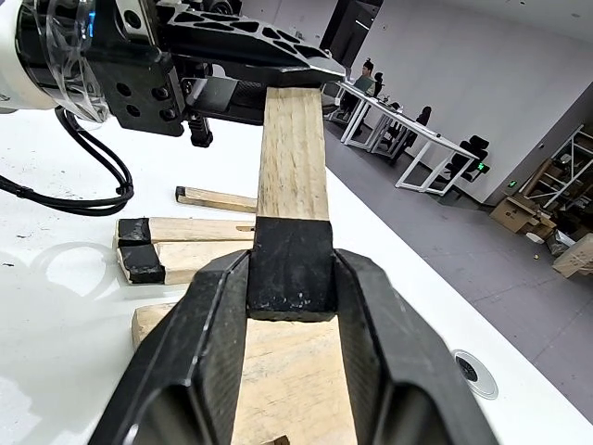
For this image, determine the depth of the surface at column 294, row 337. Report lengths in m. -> About 0.230m.
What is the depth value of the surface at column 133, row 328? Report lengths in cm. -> About 20.4cm.
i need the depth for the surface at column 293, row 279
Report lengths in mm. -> About 93mm.
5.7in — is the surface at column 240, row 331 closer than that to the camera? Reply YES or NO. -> YES.
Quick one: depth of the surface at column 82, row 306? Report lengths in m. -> About 0.213m.
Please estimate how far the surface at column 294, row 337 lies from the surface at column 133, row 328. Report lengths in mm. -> About 120mm.
